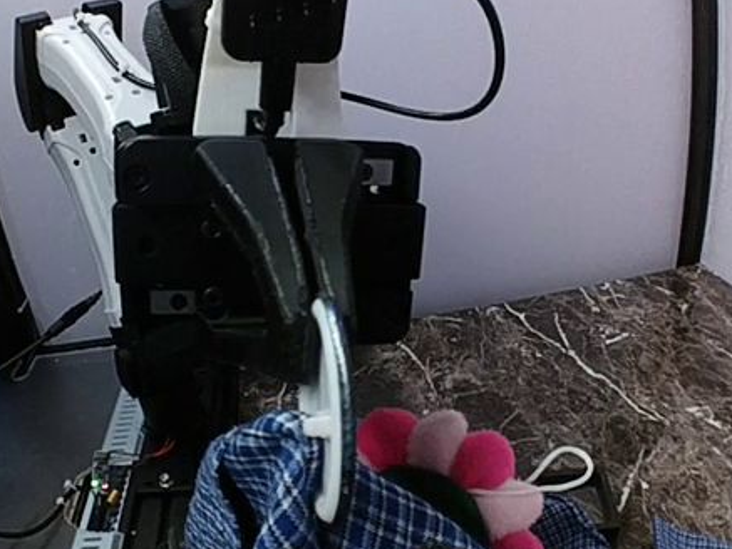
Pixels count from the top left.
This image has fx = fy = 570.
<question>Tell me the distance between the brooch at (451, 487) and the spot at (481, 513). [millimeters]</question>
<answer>10 millimeters</answer>
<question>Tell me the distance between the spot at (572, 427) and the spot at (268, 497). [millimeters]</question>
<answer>490 millimeters</answer>
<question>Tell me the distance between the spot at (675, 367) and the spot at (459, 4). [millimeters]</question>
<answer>493 millimeters</answer>
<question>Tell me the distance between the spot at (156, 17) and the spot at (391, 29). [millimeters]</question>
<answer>458 millimeters</answer>
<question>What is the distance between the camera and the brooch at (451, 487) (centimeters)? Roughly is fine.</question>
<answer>14 centimeters</answer>
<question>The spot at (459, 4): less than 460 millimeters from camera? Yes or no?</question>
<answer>no</answer>
